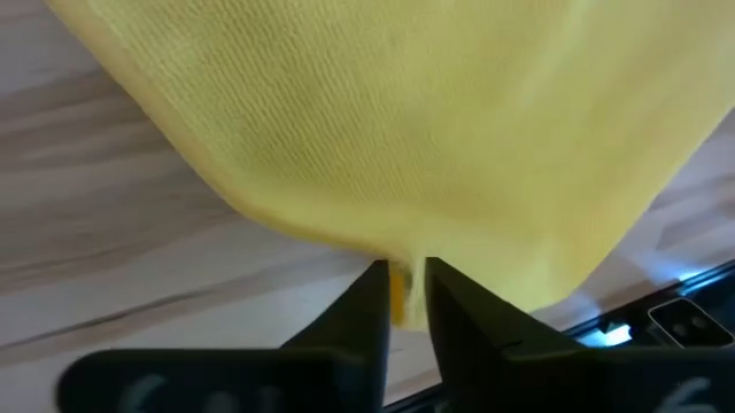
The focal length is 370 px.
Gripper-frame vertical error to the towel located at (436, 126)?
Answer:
Up: 0.039 m
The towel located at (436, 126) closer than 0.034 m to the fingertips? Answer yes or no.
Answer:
No
